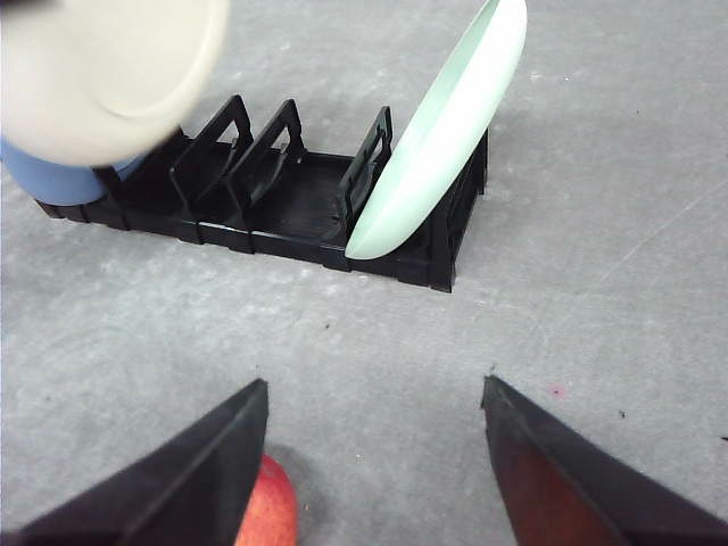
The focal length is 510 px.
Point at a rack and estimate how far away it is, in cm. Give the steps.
Pixel: (246, 196)
Edge pixels: (251, 253), (277, 110)
Size in pixels = sqrt((277 - 251)^2 + (253 - 110)^2) = 145 px
Physical size ≈ 11.6 cm
Depth = focal length * physical size / size in pixels = 510 * 11.6 / 145 = 40.8 cm
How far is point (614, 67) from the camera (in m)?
0.506
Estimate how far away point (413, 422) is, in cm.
31.1
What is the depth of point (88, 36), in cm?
25.6
